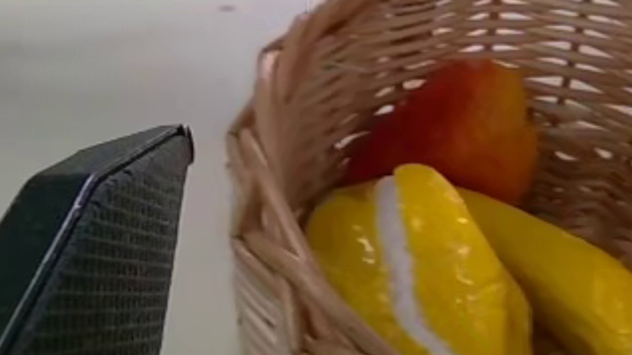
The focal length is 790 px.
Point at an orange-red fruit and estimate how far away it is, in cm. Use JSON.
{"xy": [453, 130], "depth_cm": 26.4}
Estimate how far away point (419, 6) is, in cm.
25.7
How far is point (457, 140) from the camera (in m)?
0.263
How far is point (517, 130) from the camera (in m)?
0.275
